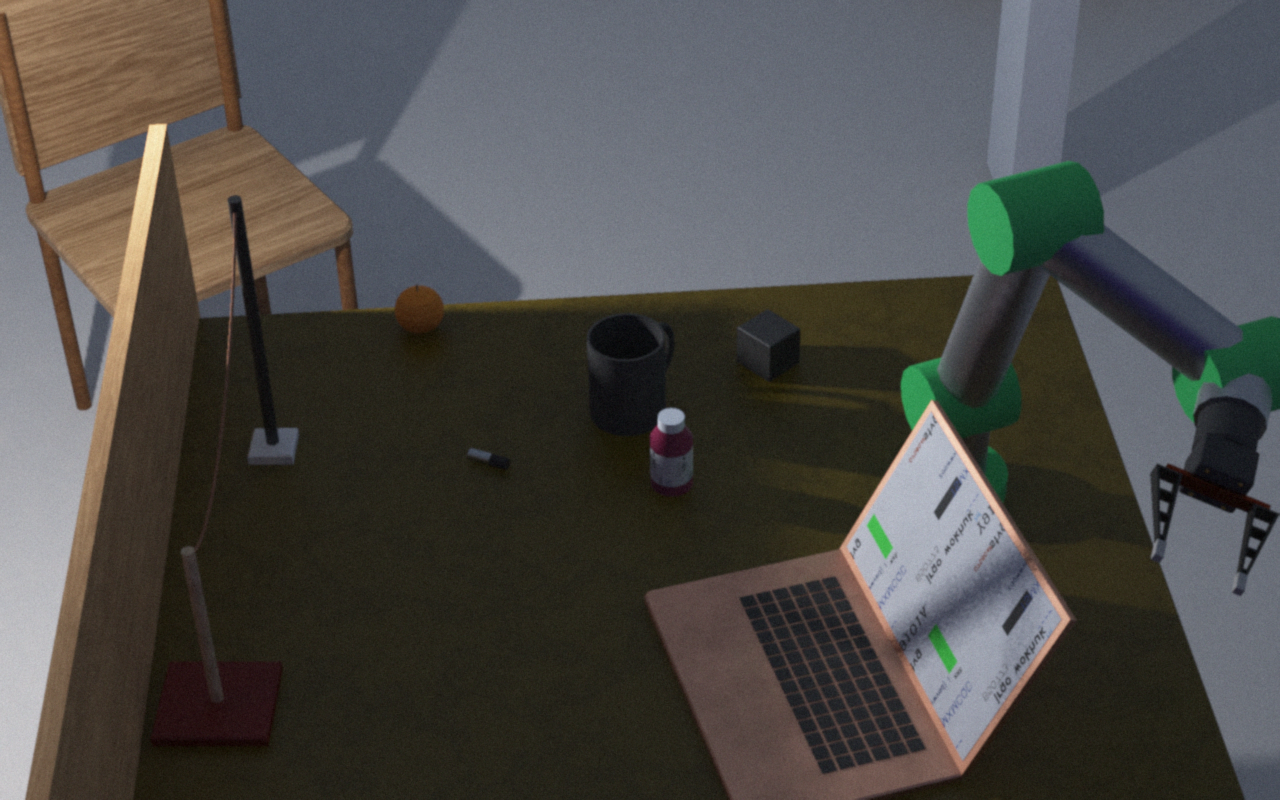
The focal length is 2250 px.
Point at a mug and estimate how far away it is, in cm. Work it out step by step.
Pixel: (628, 372)
Edge pixels: (631, 314), (631, 435)
Span in the image = 435 − 314 = 121 px
Real span ≈ 14.4 cm
Depth = focal length × real span ÷ span in the image = 2250 × 14.4 ÷ 121 = 267.8 cm
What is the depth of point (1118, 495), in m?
2.577
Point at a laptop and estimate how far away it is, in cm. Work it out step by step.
Pixel: (870, 640)
Edge pixels: (708, 751), (1023, 538)
Span in the image = √((1023 − 708)² + (751 − 538)²) = 380 px
Real span ≈ 38.4 cm
Depth = focal length × real span ÷ span in the image = 2250 × 38.4 ÷ 380 = 227.4 cm
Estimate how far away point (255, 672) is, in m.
2.363
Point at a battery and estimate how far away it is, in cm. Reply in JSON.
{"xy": [488, 459], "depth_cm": 262.7}
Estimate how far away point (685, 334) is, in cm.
282.4
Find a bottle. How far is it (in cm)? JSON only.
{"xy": [671, 454], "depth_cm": 254.8}
